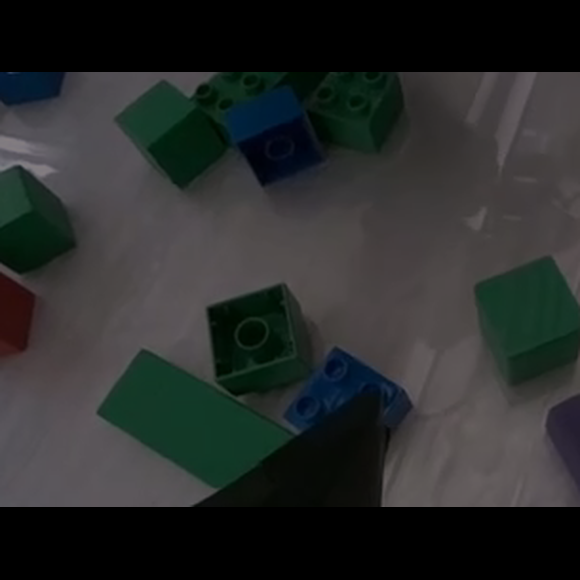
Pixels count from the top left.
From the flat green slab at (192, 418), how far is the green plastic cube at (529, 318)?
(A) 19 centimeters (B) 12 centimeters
B
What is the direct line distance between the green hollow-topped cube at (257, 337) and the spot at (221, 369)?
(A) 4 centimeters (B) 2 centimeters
B
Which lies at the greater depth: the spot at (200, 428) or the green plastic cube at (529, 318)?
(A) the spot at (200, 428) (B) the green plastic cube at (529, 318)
A
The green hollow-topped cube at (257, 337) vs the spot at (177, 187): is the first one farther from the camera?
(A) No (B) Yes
A
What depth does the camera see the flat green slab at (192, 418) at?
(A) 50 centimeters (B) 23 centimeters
B
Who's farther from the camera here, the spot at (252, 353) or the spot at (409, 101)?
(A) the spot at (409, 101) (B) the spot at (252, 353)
A
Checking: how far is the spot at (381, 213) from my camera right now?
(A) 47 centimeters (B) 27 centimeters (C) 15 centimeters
B
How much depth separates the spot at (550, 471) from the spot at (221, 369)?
4 centimeters
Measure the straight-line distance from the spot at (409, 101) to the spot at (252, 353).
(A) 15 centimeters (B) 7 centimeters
A
